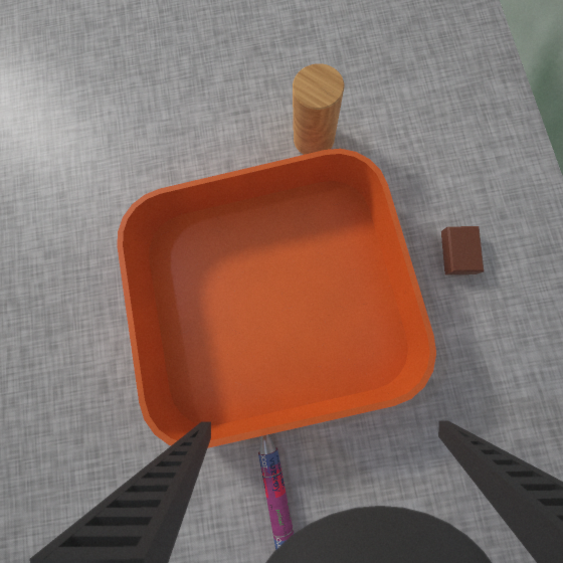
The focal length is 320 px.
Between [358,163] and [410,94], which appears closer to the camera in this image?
[358,163]

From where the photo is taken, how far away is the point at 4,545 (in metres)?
0.232

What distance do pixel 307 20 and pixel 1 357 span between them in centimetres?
38.4

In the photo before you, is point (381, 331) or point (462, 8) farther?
point (462, 8)

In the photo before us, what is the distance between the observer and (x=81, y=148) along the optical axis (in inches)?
11.11

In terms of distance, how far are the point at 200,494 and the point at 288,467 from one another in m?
0.065

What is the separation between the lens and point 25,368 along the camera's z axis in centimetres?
25.2

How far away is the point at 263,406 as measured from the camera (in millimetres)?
236

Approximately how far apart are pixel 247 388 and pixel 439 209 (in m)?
0.204

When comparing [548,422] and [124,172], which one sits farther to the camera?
[124,172]

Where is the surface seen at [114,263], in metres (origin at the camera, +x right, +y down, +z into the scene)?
(-0.136, -0.014, 0.263)

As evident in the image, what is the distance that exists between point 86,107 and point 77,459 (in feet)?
0.959

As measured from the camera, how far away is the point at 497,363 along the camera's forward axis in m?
0.236

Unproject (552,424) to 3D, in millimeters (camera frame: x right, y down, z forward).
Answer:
(190, 100, 227)

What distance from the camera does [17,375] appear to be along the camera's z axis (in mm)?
252

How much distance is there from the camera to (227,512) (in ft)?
0.748

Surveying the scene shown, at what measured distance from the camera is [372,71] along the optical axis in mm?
281

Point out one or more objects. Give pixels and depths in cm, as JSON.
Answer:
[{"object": "tray", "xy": [271, 299], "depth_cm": 24.9}, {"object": "cylinder", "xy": [316, 107], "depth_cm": 21.2}, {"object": "block", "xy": [461, 250], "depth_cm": 23.7}, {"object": "marker", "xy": [274, 491], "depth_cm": 21.6}]
